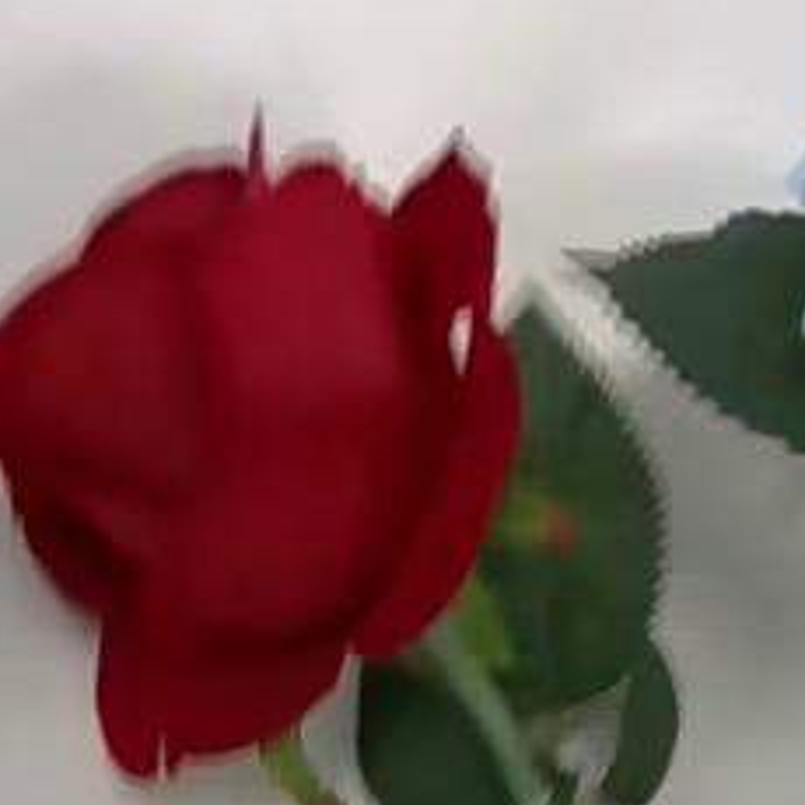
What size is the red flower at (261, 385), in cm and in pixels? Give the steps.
Real size ≈ 7.0 cm
Edges: (170, 172), (376, 655)
Size in the image = √((376 - 170)² + (655 - 172)²) = 525 px
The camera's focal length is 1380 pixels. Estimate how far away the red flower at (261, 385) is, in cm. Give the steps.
Distance = focal length · real size / size in the image = 1380 · 7.0 / 525 = 18.4 cm
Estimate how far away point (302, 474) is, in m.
0.172
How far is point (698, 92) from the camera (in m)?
0.331
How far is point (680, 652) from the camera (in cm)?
29.0
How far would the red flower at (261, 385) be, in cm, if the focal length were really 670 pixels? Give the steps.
Distance = focal length · real size / size in the image = 670 · 7.0 / 525 = 8.9 cm
